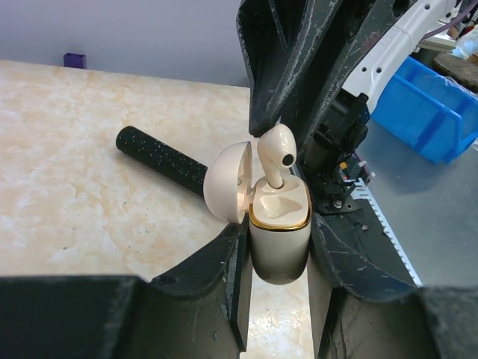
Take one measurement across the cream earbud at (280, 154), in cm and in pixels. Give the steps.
Real size ≈ 1.4 cm
Endpoints: (261, 161), (295, 150)
Apparent size = sqrt((295 - 261)^2 + (161 - 150)^2) = 36 px
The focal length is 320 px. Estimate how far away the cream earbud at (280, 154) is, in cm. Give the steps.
Depth = focal length * real size / apparent size = 320 * 1.4 / 36 = 12.4 cm
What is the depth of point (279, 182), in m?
0.124
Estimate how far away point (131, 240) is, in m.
0.375
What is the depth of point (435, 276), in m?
0.461
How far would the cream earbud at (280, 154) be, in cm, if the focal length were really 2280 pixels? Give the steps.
Depth = focal length * real size / apparent size = 2280 * 1.4 / 36 = 88.7 cm
